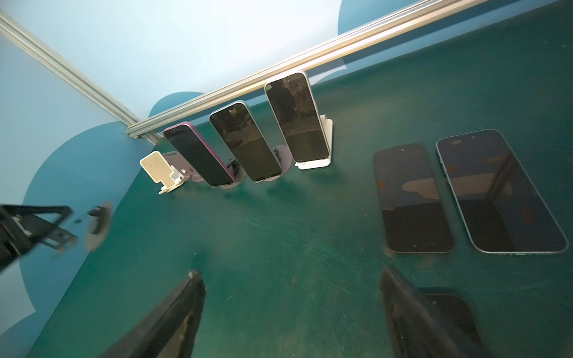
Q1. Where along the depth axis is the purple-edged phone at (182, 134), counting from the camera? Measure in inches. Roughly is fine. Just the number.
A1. 14

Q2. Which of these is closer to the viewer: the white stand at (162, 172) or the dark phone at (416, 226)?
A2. dark phone

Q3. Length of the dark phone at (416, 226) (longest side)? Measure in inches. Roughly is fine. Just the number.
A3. 6

